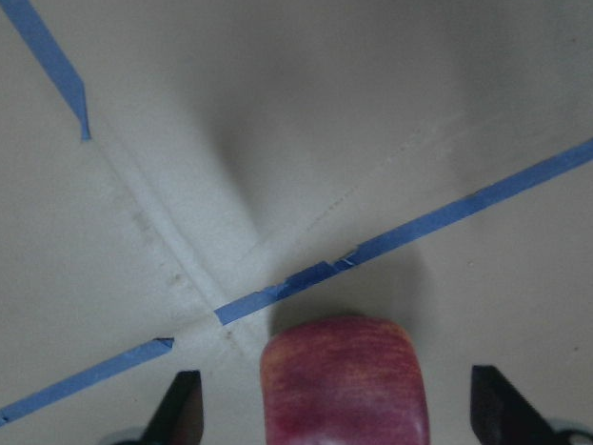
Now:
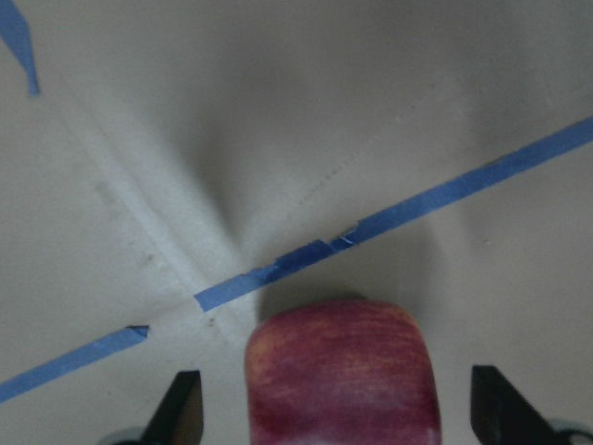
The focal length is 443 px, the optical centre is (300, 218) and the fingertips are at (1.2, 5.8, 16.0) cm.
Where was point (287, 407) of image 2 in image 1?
[298, 409]
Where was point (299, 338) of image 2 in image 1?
[307, 350]
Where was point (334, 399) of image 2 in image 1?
[337, 403]
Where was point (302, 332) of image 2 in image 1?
[310, 344]
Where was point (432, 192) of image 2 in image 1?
[421, 220]
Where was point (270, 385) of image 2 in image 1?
[283, 390]
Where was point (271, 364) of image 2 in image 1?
[284, 372]
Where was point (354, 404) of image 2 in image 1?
[355, 407]
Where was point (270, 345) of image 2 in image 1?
[283, 356]
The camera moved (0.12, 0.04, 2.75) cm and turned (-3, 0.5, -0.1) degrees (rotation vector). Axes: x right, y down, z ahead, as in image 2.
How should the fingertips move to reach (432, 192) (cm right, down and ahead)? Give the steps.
Same point in image 1: (421, 220)
Lens distortion: small
With the camera's turn undone = (421, 220) rotated by (3, -0.5, 0.1) degrees = (417, 197)
Parallax in x = 417 - 432 = -15 px
Pixels from centre = 417 - 300 = 117 px
Depth = (focal length * move right - pixels from centre * move ahead) / parallax = (443 * 0.12 - 117 * 2.75) / (-15) = (53.16 - 321.75) / (-15) = -268.59 / (-15) = 17.9 cm
Right of the camera = (x - centre x) * depth / focal length = (432 - 300) * 17.9 / 443 = 5.3 cm
Down from the camera = (y - centre y) * depth / focal length = (192 - 218) * 17.9 / 443 = -1.1 cm
From the fingertips = (right, down, depth) - fingertips = (5.3, -1.1, 17.9) - (1.2, 5.8, 16.0) = (4.1, -6.9, 1.9) cm
Is that point where the fingertips would close? no
